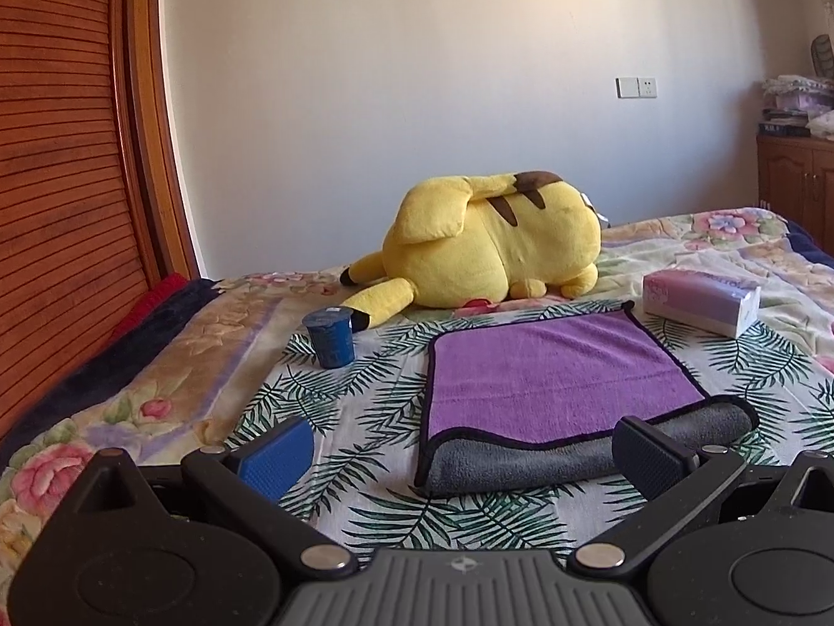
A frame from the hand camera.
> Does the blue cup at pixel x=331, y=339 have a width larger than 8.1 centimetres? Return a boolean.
false
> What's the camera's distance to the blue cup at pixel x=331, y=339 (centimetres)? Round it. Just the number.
56
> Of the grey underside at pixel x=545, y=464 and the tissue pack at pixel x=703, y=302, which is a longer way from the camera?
tissue pack
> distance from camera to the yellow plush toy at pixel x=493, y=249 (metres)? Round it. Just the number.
0.75
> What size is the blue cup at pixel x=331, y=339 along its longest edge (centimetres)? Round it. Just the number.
8
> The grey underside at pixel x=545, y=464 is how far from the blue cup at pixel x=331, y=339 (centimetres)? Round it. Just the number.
32
